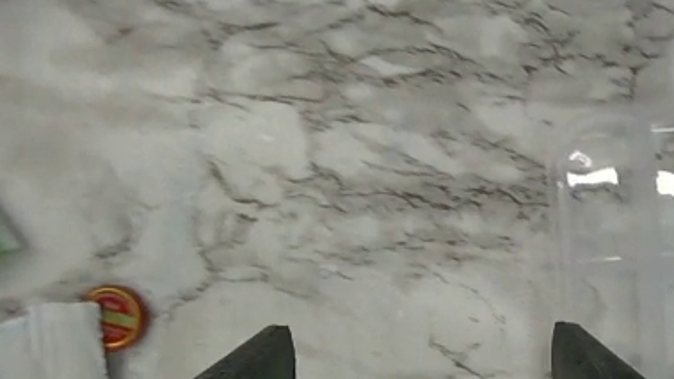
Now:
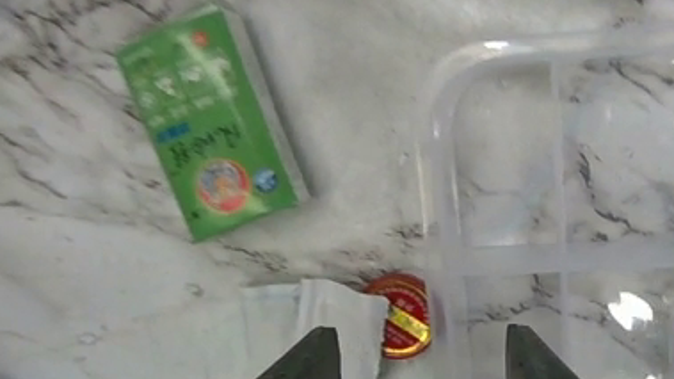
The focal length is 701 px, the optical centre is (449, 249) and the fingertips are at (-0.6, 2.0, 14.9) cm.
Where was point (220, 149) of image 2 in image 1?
out of view
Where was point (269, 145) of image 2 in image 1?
out of view
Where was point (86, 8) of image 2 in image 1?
out of view
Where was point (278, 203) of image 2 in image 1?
out of view
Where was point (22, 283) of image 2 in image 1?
out of view
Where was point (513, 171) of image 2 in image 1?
[166, 187]
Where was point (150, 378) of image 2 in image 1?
out of view
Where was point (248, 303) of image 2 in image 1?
out of view
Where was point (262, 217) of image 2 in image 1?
out of view
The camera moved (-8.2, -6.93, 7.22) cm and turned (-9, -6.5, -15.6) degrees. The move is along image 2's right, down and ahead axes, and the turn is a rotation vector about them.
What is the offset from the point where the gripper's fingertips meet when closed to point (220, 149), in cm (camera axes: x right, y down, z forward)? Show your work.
Match in image 1: out of view, so can't triangulate
Depth by eye ≈ 19.1 cm
Right of the camera = (x − centre x) × depth / focal length = (220 − 449) × 19.1 / 701 = -6.2 cm
Down from the camera = (y − centre y) × depth / focal length = (149 − 249) × 19.1 / 701 = -2.7 cm
Offset = (right, down, depth) − fingertips = (-6.2, -2.7, 19.1) − (-0.6, 2.0, 14.9) = (-5.6, -4.7, 4.2) cm
Between the fingers? no
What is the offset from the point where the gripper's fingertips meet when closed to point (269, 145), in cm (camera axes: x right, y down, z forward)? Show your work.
Match in image 1: out of view, so can't triangulate
Depth by eye ≈ 19.2 cm
Right of the camera = (x − centre x) × depth / focal length = (269 − 449) × 19.2 / 701 = -4.9 cm
Down from the camera = (y − centre y) × depth / focal length = (145 − 249) × 19.2 / 701 = -2.8 cm
Offset = (right, down, depth) − fingertips = (-4.9, -2.8, 19.2) − (-0.6, 2.0, 14.9) = (-4.3, -4.8, 4.3) cm
Between the fingers? no
